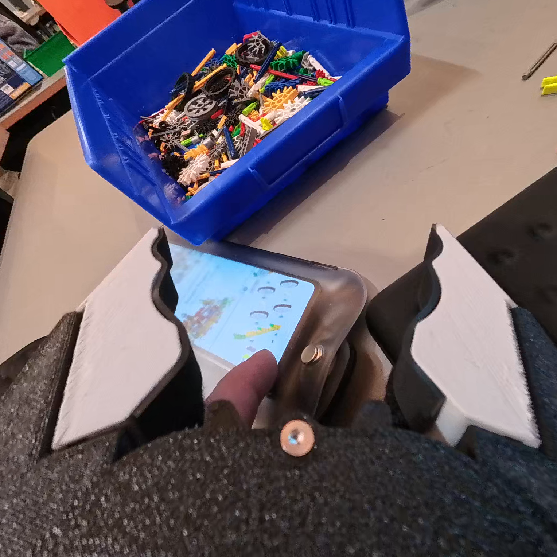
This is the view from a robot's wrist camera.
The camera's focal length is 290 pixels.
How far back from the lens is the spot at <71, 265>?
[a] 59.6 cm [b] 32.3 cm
b
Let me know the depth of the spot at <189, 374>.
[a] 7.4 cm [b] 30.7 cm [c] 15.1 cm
a
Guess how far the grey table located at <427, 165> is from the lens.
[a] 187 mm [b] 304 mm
a
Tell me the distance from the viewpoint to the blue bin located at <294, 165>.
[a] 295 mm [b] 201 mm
b
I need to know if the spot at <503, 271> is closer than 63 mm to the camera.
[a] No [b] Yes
a
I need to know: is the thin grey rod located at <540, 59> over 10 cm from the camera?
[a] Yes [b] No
a
